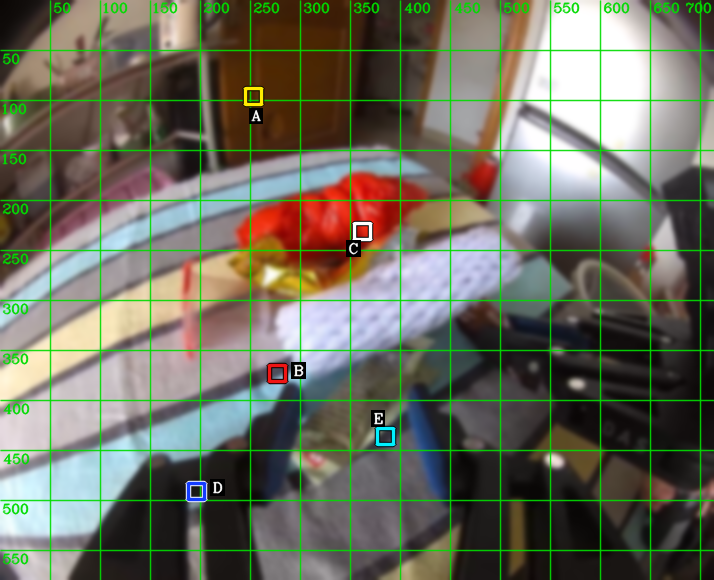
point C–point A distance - 1087 mm
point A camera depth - 864 mm
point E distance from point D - 82 mm
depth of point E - 112 mm
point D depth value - 55 mm
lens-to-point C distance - 166 mm
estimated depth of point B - 127 mm
